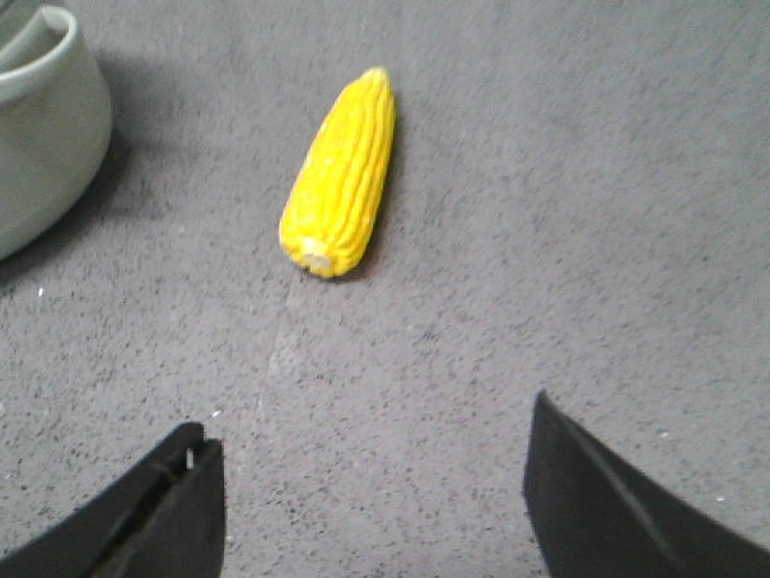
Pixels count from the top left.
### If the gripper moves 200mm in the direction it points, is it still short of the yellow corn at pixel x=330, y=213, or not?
Yes.

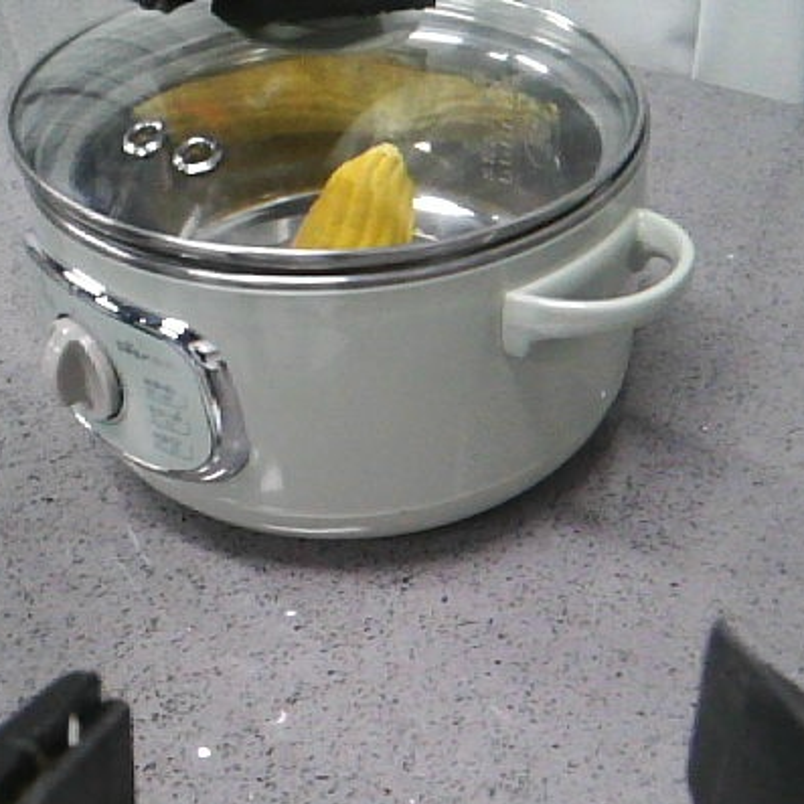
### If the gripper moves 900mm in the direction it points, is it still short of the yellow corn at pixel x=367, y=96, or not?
No.

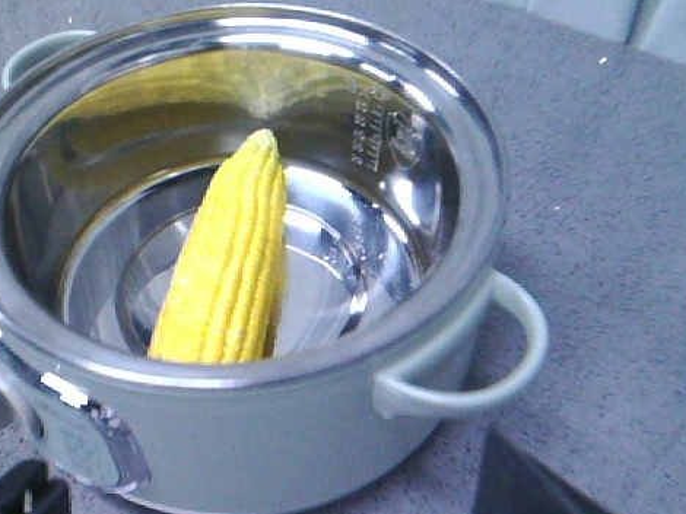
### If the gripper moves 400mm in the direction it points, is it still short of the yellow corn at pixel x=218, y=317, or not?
No.

